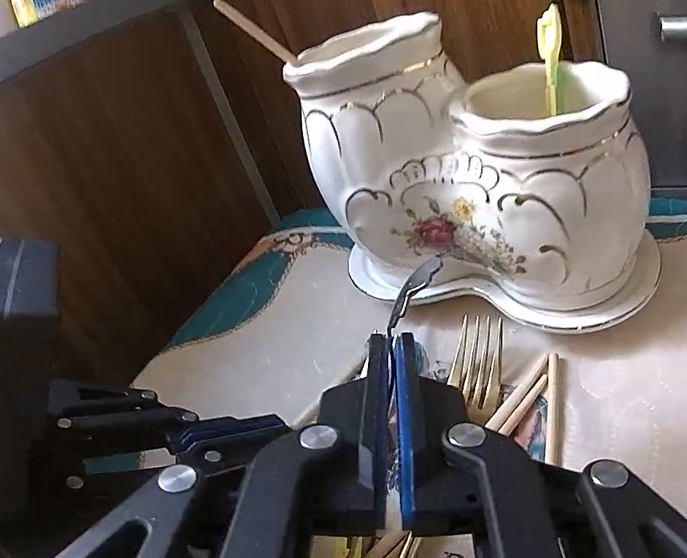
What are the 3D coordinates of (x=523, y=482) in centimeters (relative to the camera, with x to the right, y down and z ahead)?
(2.9, 3.5, 6.6)

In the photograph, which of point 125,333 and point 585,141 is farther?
point 125,333

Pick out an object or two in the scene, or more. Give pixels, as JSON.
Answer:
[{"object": "spoon", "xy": [411, 291]}]

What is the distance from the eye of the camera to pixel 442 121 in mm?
187

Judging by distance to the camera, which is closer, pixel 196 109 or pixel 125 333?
pixel 125 333

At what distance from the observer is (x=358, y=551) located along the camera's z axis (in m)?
0.157

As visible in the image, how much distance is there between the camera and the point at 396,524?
166mm

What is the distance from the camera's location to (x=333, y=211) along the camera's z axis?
0.776ft

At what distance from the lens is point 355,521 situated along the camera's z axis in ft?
0.228

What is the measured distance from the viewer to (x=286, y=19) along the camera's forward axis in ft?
1.482

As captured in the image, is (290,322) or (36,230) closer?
(290,322)

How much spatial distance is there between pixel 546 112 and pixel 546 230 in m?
0.074

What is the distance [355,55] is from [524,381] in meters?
0.165

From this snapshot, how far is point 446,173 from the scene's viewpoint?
18.9cm

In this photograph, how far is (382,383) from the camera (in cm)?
10.1

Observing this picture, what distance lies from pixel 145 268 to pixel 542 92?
45.7 cm

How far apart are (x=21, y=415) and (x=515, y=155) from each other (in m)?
0.188

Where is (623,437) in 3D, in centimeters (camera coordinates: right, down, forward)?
(11.5, 7.0, 15.4)
